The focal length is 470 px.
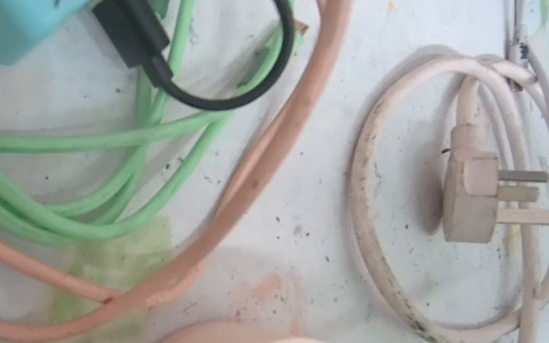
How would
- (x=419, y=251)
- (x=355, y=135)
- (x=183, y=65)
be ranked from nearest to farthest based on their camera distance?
1. (x=183, y=65)
2. (x=355, y=135)
3. (x=419, y=251)

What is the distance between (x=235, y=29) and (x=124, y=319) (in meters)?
0.091

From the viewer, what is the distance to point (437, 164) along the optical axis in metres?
0.247

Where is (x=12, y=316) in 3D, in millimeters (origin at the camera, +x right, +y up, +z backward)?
(-59, -30, -92)

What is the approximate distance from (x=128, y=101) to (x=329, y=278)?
3.84 inches

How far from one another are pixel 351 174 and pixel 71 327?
12.7cm

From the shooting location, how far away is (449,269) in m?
0.247

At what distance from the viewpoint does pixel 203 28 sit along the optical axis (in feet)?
0.476

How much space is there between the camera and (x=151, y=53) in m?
0.111

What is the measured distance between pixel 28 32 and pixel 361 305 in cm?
15.3

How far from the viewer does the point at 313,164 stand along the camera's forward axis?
0.179 m

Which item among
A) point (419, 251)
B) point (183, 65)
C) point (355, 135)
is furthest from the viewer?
point (419, 251)

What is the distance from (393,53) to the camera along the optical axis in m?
0.227

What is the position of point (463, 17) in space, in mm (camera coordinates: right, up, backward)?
(88, 70, -280)

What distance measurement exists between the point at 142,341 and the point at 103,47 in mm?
73

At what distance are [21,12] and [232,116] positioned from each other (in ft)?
0.255

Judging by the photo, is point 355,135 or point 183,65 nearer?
point 183,65

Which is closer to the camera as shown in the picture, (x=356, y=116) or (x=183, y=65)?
(x=183, y=65)

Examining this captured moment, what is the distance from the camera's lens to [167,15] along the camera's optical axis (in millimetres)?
134

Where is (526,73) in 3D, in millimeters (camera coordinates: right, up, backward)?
(127, 46, -305)

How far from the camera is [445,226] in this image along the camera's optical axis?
227 mm

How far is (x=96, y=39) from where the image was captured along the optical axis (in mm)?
117
